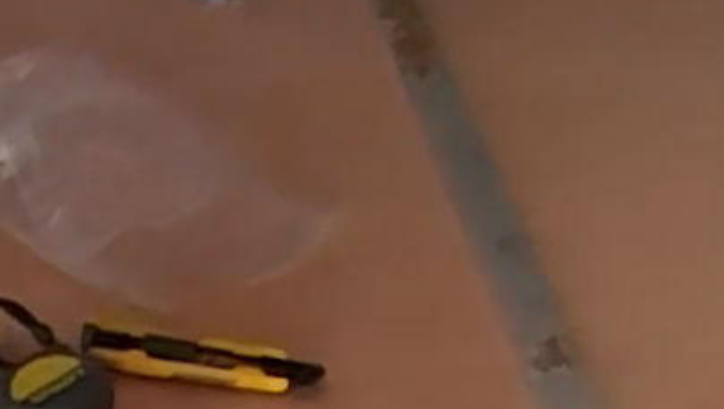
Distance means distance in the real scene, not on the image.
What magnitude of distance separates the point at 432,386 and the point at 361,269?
11.7 cm

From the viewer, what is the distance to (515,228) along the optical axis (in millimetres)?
986

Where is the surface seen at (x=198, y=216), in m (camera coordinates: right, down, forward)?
(-0.098, 0.007, 0.843)

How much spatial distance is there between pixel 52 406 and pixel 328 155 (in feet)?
1.012

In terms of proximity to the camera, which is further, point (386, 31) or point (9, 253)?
point (386, 31)

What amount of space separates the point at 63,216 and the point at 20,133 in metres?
0.083

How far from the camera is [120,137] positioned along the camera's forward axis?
92.0 centimetres

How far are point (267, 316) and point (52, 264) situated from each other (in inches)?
5.51

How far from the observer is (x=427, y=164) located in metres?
1.006

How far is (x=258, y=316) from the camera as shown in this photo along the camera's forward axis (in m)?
0.872

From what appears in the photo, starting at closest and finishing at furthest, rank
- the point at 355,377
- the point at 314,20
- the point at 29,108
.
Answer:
the point at 355,377 < the point at 29,108 < the point at 314,20

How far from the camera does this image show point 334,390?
840mm

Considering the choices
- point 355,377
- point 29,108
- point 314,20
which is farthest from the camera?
point 314,20

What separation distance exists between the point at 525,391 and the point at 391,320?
0.330 ft

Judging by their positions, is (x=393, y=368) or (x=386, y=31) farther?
(x=386, y=31)

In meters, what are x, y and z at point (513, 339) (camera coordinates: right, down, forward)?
(0.095, 0.085, 0.894)

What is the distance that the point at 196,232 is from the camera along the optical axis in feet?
2.786

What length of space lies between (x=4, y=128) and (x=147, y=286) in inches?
6.35

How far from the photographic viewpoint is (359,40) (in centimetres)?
109.1

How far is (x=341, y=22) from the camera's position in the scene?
1.124m

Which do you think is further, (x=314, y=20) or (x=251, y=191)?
(x=314, y=20)

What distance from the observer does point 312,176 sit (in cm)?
100.4

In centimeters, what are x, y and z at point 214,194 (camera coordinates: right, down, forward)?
(-8.8, -0.6, 84.1)
